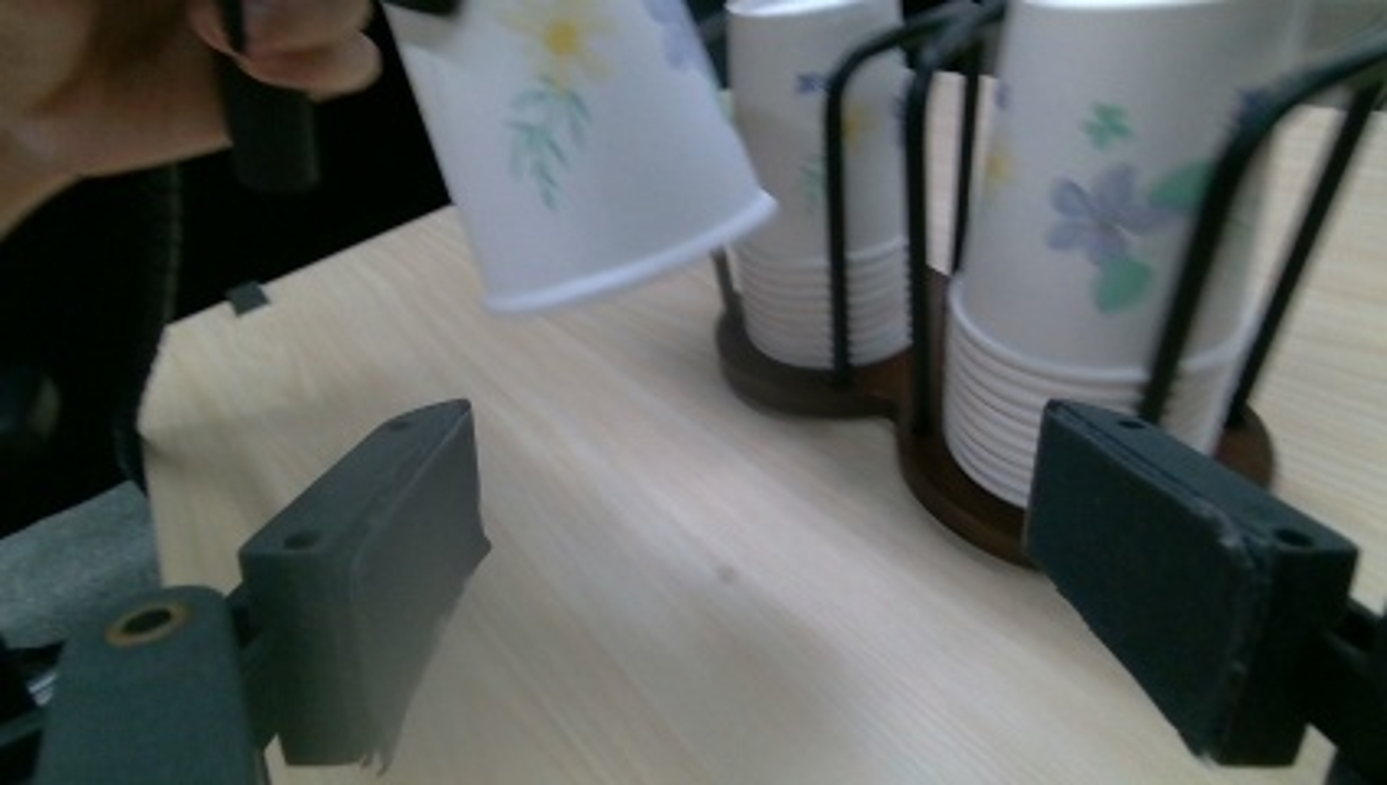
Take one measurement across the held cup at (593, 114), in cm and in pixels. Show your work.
True span ≈ 5.7 cm
Edges: (443, 167), (711, 73)
Span in the image = √((711 − 443)² + (167 − 73)²) = 284 px
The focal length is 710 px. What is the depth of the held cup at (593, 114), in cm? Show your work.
Distance = focal length × true span / span in the image = 710 × 5.7 / 284 = 14.2 cm
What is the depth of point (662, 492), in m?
0.25
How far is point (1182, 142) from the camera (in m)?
0.14
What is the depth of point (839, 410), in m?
0.26
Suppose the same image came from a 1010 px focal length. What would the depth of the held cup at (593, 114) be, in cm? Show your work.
Distance = focal length × true span / span in the image = 1010 × 5.7 / 284 = 20.3 cm
